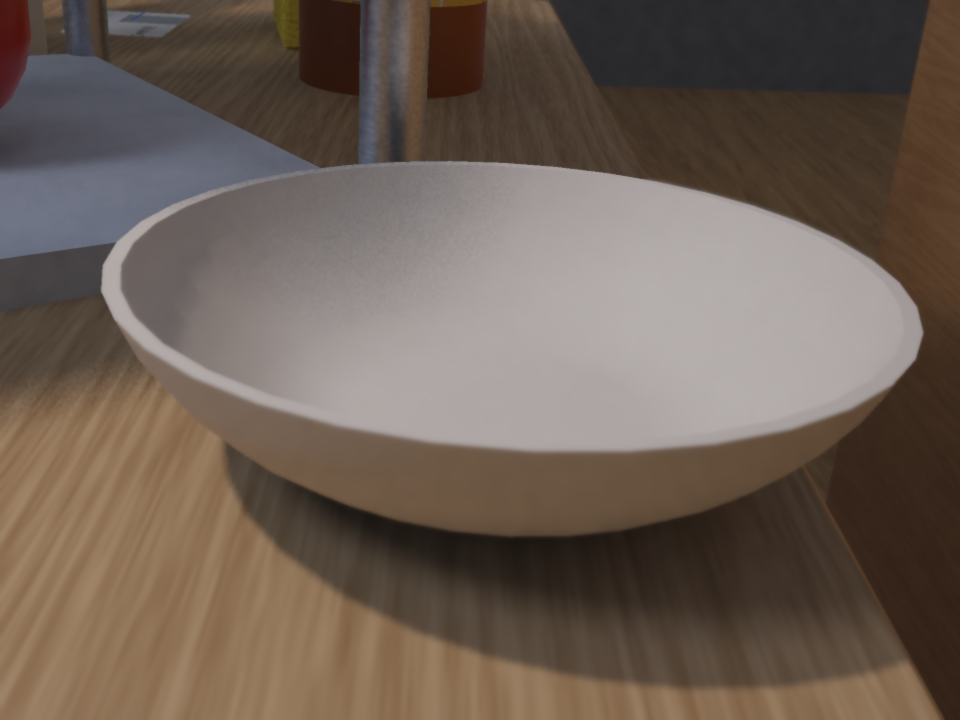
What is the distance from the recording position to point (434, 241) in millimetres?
276

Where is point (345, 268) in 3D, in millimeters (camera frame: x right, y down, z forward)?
(-31, -21, 264)

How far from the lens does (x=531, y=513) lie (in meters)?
0.163

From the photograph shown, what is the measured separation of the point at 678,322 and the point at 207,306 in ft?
0.335

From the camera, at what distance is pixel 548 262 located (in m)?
0.276

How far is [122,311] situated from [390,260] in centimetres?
9.5

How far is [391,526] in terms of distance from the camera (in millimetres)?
198

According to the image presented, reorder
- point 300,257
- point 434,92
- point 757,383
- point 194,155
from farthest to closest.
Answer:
point 434,92
point 194,155
point 300,257
point 757,383

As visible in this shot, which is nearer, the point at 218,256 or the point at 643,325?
the point at 218,256

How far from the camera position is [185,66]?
1.839 ft

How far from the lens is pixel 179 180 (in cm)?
33.6

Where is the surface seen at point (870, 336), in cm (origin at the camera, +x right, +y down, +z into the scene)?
(7.2, -0.4, 21.2)

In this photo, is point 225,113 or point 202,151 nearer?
point 202,151

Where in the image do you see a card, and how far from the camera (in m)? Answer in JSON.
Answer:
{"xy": [142, 24], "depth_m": 0.663}

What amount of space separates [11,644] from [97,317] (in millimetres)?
122

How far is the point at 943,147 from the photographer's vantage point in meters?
0.856

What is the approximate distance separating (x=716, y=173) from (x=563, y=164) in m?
2.496

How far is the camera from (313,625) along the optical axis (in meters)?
0.172
